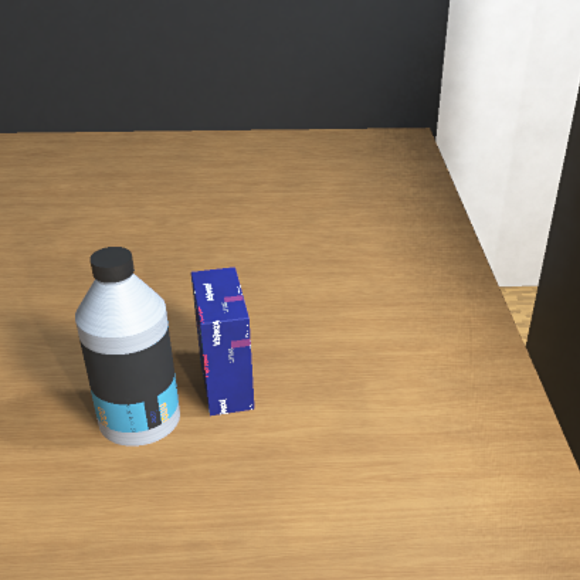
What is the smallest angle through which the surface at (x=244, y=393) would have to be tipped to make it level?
90°.
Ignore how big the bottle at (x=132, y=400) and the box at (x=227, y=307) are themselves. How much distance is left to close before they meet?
2.4 cm.
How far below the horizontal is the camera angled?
33°.
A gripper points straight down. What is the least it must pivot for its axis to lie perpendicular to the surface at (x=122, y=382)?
90°.
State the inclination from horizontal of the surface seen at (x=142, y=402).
90°.
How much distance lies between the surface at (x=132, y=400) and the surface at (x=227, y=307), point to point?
10.4 cm.
